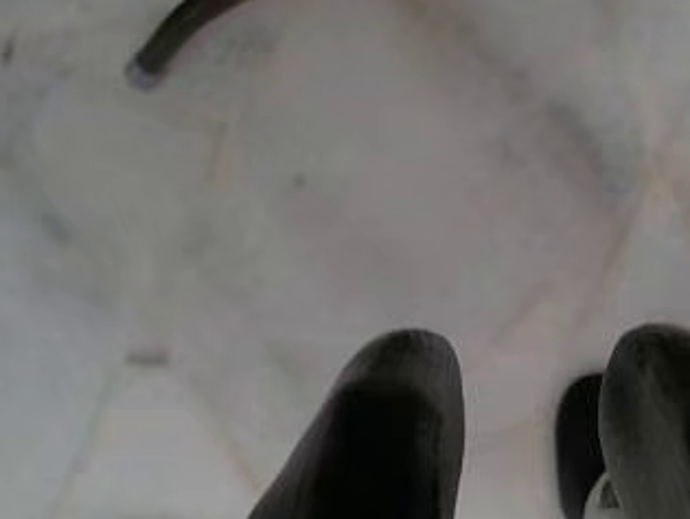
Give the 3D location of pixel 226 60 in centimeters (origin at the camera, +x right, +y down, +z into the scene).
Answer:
(-8.7, -15.1, 70.6)

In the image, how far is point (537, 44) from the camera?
25.47 inches

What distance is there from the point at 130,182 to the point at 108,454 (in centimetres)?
20.6

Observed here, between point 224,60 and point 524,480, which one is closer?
point 524,480

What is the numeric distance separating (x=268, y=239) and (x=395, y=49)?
0.171m

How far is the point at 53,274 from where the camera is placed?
28.41 inches

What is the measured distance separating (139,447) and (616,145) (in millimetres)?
417

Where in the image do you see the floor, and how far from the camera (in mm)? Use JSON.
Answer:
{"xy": [485, 167], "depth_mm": 646}

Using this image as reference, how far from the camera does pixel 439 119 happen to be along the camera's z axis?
659mm

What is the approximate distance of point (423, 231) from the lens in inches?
25.67

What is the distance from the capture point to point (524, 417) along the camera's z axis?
617 mm

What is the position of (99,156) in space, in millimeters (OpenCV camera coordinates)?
(-185, -78, 724)

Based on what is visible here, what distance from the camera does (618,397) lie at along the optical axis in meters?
0.088

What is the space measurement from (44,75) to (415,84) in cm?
29.8

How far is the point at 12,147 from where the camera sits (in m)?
0.746

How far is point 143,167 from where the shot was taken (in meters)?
0.713

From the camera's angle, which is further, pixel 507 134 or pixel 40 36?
pixel 40 36
